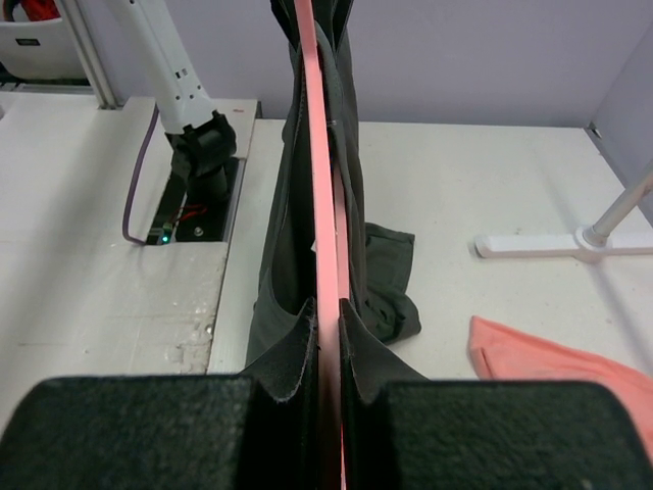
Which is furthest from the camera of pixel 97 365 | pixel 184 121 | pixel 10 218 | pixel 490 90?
pixel 490 90

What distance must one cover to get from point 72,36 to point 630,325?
1.017 meters

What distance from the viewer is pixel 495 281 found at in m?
0.588

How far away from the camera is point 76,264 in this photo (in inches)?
22.28

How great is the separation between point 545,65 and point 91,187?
34.63 inches

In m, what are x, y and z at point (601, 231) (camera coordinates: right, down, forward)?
(0.396, -0.030, 0.589)

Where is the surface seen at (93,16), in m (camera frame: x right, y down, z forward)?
(-0.429, -0.417, 0.704)

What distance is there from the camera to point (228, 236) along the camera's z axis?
61.4 cm

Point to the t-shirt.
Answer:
(291, 245)

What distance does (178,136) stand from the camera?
535mm

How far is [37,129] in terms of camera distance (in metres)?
0.756

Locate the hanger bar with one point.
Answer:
(324, 194)

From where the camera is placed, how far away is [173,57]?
483mm

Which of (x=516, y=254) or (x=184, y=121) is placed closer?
(x=184, y=121)

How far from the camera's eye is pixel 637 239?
0.628 meters

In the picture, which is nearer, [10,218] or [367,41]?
[10,218]

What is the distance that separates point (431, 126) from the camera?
834mm

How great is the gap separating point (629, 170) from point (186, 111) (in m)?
0.807

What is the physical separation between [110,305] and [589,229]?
2.289 feet
